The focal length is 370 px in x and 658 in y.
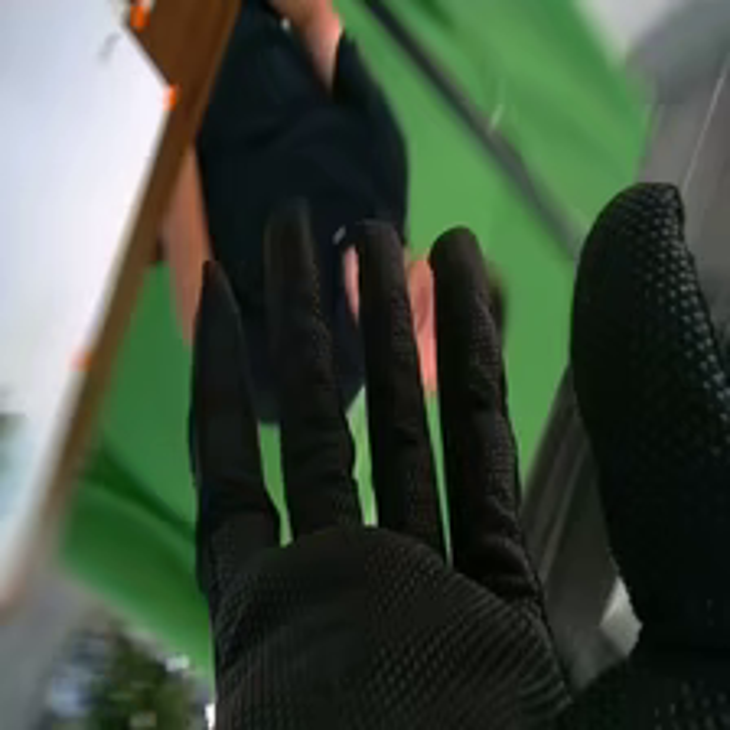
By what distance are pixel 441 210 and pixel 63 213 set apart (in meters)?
1.277

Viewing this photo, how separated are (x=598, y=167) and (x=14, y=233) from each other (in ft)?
5.579

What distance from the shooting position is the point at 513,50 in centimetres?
133.6

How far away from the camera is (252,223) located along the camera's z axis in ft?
2.335

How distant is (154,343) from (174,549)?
38.2cm

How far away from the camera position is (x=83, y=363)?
321 millimetres

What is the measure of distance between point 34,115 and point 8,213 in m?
0.036

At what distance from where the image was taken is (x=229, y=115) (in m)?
0.708

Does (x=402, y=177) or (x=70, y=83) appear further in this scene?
(x=402, y=177)

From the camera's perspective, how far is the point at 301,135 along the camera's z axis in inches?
28.93

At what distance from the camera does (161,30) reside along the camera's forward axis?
0.279 metres

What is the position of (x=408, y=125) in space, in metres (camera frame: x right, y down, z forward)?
(0.148, -0.490, 1.352)

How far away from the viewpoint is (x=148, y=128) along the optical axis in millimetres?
300

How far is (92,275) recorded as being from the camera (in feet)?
0.967

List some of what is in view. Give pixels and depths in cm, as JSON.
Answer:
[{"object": "green cloth", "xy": [571, 99], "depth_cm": 137.5}]

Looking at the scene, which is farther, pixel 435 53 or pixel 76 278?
pixel 435 53

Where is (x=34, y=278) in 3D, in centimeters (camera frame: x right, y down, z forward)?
(-22.2, -3.1, 24.2)

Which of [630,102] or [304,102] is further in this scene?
[630,102]
